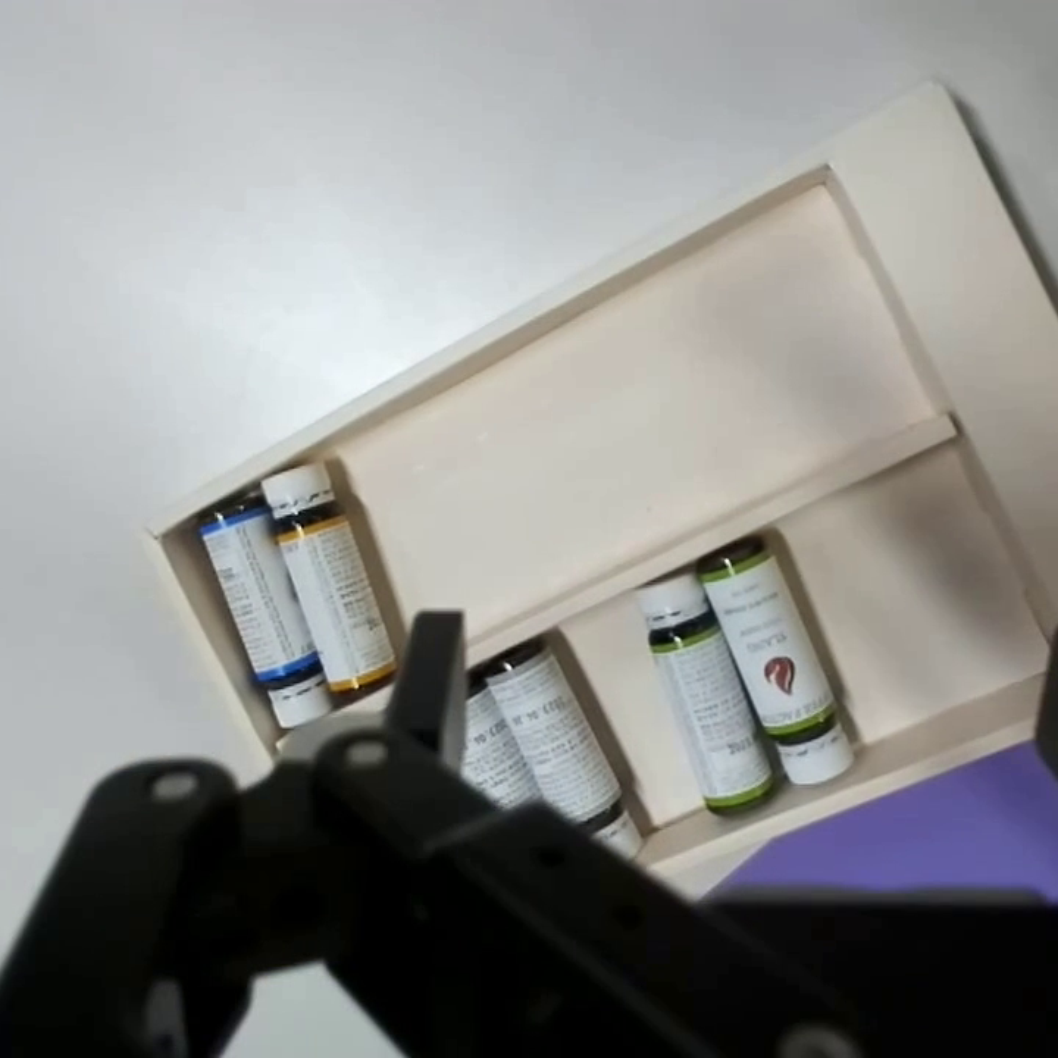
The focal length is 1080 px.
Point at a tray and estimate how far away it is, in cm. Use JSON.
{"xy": [980, 294], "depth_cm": 30.3}
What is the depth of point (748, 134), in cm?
33.1
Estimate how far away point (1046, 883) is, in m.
0.353
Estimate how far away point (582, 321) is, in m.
0.348
